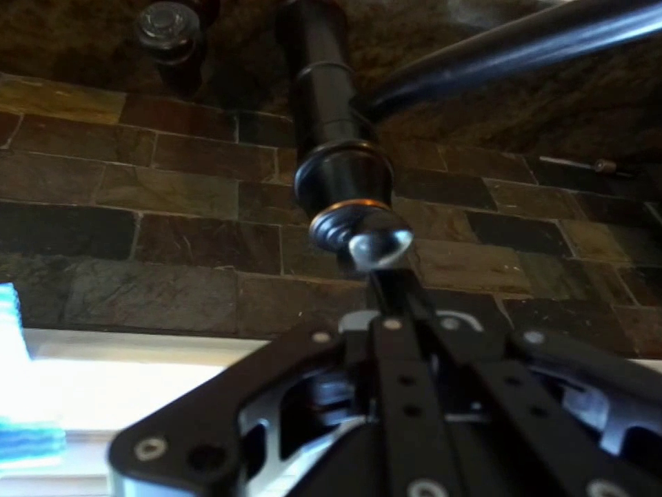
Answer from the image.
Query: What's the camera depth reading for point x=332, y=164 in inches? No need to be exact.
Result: ~10in
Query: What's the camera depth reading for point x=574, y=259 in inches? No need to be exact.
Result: ~18in
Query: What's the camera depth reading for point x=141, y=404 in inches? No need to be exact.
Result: ~11in
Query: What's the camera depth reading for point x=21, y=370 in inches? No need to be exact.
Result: ~9in
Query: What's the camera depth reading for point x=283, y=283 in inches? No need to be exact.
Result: ~14in
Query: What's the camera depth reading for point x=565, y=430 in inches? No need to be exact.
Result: ~3in
